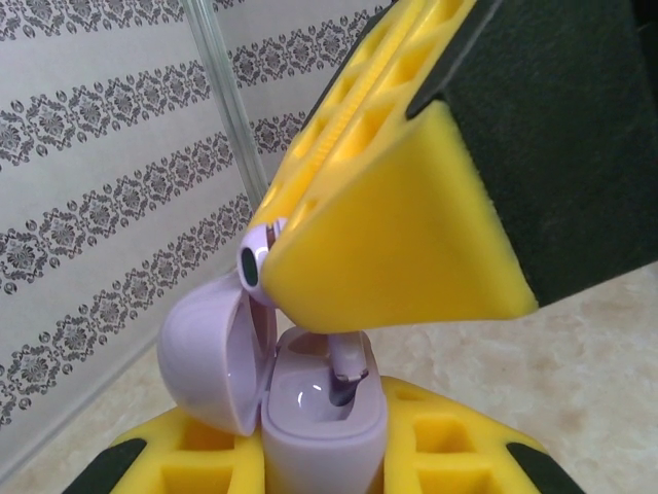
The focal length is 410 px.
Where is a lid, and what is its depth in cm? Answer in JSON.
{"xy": [200, 360], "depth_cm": 5.7}
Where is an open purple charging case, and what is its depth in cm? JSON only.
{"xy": [324, 427], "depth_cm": 5.8}
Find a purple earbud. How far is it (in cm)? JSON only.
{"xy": [350, 362], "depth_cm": 7.3}
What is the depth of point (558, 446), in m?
0.338
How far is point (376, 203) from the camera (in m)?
0.054
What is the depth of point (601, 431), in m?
0.339
